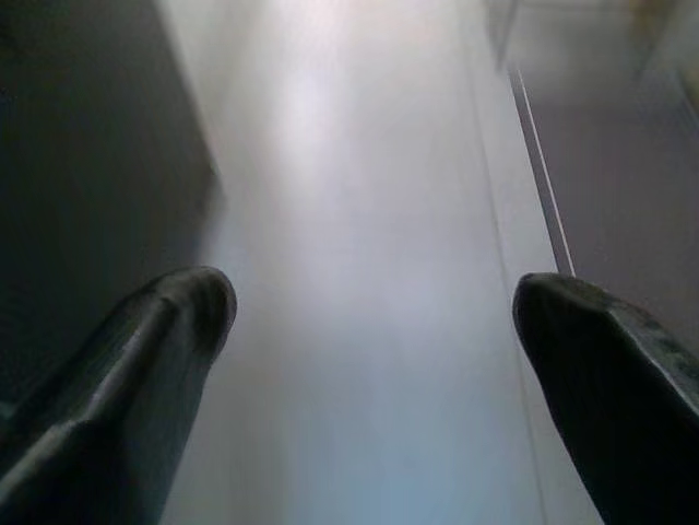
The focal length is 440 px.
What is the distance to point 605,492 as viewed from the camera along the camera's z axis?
7.1cm

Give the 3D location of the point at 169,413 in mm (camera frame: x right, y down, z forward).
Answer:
(-29, 25, 72)

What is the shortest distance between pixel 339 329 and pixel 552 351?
0.761 m

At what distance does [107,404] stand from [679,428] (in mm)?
75

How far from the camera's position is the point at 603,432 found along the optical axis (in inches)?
2.80

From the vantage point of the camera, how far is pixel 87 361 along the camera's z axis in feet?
0.201

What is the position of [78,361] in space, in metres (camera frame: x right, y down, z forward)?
(-0.038, 0.015, 0.062)

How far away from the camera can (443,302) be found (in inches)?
33.63

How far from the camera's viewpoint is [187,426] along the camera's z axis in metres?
0.081

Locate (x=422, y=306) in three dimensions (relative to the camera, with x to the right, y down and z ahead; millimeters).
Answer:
(139, 95, 851)

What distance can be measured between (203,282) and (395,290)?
2.560ft

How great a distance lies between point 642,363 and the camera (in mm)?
62

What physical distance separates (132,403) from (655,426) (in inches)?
2.84

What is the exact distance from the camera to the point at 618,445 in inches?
2.67

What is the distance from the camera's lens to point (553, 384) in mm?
86

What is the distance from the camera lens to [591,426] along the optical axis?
7.4 centimetres

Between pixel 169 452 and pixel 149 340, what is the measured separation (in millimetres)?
21

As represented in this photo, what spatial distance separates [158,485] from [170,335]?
0.92 inches
